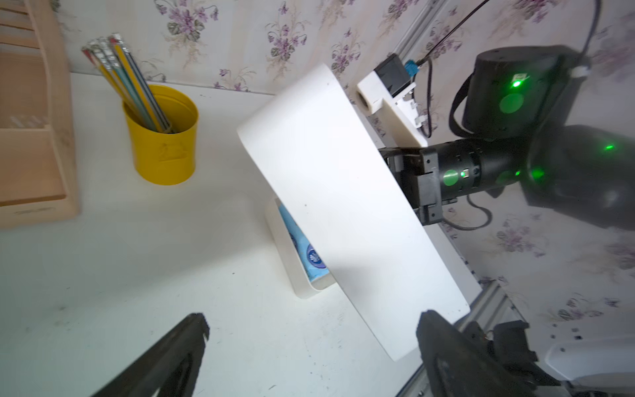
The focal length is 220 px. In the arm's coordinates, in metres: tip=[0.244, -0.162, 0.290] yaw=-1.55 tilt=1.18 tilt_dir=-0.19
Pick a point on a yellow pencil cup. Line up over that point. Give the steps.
Yellow pencil cup: pixel (161, 152)
Spot straight below the gripper: (218, 362)
Gap right in the image ≈ -0.145 m
Gap up in the image ≈ 0.222 m
Image right, in the arm's axes = (cos(yaw), sin(yaw)) = (cos(-1.55), sin(-1.55)) = (0.021, -1.000)
Image up, in the arm's axes = (-sin(yaw), cos(yaw)) = (1.000, 0.021)
Move = gap right × image right + gap up × image up = -0.145 × (0.021, -1.000) + 0.222 × (1.000, 0.021) = (0.219, 0.150) m
New position = tip + move = (0.244, -0.162) + (0.219, 0.150) = (0.463, -0.012) m
Length of the move = √(0.219² + 0.150²) = 0.265 m
Lined up to begin with (within 0.02 m)? 0.265 ≥ 0.02, so no
